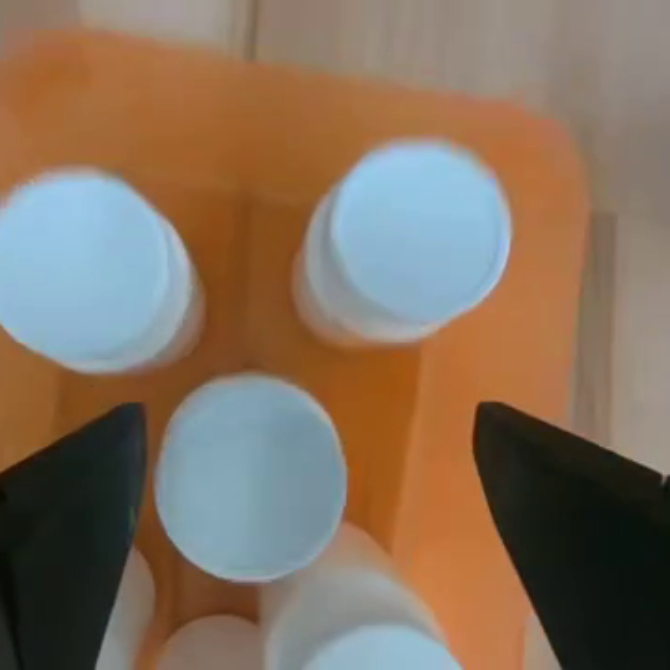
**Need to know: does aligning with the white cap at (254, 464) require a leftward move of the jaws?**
Yes

